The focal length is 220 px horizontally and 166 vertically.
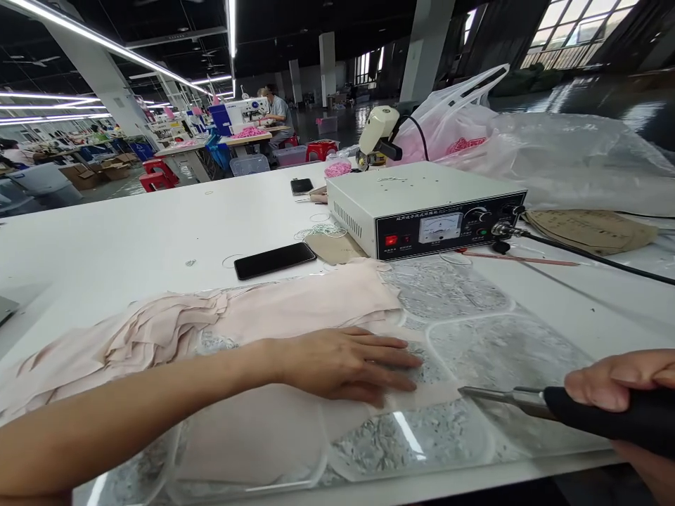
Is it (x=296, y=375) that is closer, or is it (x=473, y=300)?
(x=296, y=375)

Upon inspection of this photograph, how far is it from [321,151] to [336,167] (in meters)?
2.891

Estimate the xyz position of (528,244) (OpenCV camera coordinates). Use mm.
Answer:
(352, -22, 514)

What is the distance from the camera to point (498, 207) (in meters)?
0.451

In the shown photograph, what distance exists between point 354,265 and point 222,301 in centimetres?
24.8

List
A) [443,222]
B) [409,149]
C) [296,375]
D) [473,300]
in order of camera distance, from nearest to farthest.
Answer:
[296,375], [473,300], [443,222], [409,149]

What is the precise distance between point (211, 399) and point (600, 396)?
0.877 ft

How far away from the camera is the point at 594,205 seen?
55.9 cm

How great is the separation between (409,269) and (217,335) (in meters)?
0.345

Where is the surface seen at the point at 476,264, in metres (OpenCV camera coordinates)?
(0.232, 0.027, 0.449)

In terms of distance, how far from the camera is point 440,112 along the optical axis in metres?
0.746

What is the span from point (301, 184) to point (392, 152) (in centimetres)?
32.9

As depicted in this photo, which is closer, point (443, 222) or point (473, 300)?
point (473, 300)

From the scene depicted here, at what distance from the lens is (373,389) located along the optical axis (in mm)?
232

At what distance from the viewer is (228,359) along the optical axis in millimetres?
185

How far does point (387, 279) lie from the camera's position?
0.399m

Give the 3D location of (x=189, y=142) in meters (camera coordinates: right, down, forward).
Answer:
(-1.868, -1.861, 2.458)

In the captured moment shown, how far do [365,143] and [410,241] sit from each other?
24.18 inches

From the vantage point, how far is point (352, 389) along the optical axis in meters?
0.222

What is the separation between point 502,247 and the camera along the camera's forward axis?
48.1 cm

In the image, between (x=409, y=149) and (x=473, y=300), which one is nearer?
(x=473, y=300)

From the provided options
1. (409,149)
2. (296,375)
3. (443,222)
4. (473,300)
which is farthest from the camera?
(409,149)

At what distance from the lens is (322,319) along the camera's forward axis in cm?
31.5
